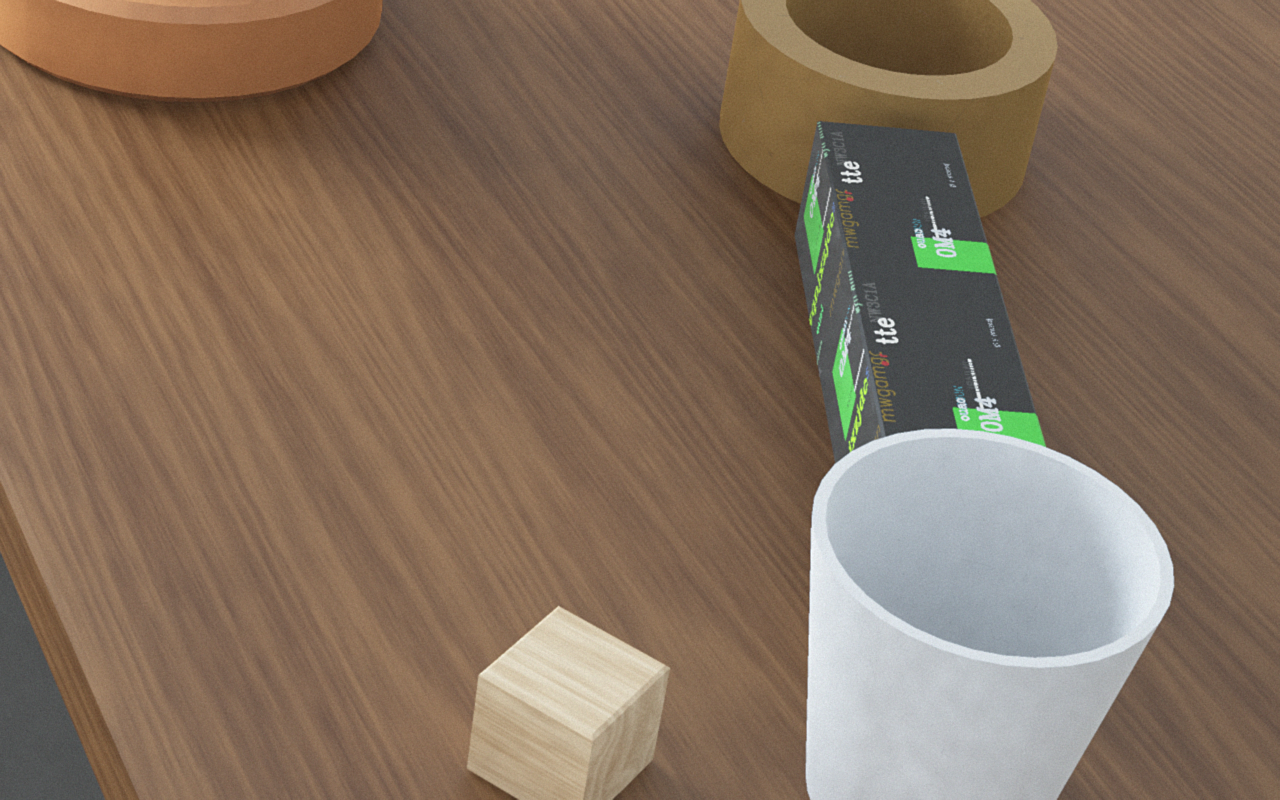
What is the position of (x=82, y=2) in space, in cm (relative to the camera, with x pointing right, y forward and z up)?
(-17.7, 80.2, 12.6)

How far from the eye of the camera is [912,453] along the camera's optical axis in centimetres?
59.5

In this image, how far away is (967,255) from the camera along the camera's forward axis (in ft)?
2.394

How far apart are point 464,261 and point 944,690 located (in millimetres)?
278

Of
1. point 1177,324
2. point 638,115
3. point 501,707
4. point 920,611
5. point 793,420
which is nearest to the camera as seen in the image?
point 501,707

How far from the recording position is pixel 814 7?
2.836ft

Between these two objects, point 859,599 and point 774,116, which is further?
point 774,116

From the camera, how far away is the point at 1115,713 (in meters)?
0.646

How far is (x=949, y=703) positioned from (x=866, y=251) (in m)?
0.209

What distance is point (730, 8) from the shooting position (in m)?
0.927

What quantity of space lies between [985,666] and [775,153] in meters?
0.319

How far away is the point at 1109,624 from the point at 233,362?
26.5 centimetres

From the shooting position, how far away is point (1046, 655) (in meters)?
0.610

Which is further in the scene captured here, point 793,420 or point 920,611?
point 793,420

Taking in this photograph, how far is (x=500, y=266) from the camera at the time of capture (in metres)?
0.772

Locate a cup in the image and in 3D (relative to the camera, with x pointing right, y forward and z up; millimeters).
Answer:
(978,584), at (82, 615, -45)

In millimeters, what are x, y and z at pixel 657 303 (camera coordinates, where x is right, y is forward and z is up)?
(5, 767, 29)

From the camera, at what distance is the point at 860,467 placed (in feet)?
1.924
